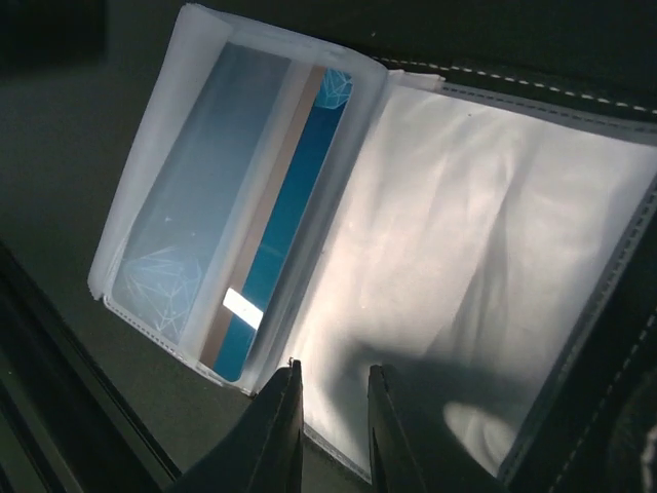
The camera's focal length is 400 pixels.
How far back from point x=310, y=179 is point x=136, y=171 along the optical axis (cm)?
about 2.5 cm
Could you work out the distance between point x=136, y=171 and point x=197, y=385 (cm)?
about 7.3 cm
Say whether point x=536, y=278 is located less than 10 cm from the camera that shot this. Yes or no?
yes
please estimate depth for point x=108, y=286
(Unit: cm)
about 13.2 cm
